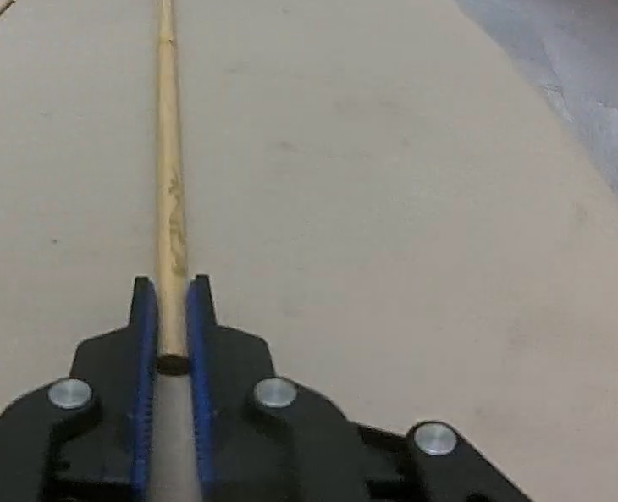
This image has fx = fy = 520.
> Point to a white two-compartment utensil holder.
no white two-compartment utensil holder in this image
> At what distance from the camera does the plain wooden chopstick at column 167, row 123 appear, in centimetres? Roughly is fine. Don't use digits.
seventeen centimetres
